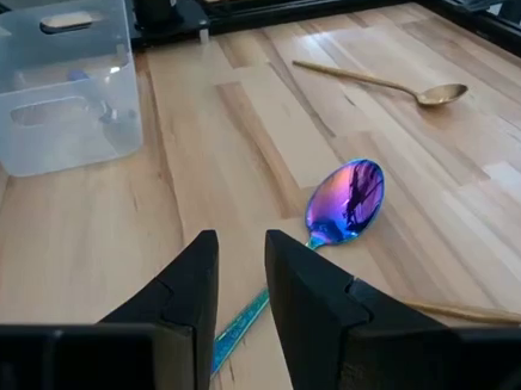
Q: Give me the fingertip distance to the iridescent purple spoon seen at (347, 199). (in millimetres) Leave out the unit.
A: 163
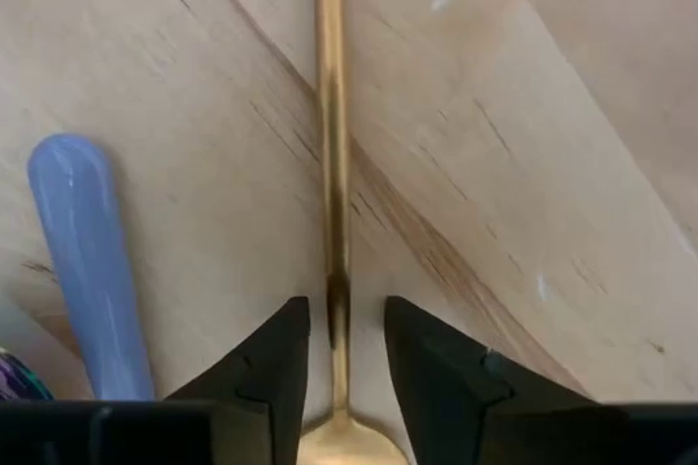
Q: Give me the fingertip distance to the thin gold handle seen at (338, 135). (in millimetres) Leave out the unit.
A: 45
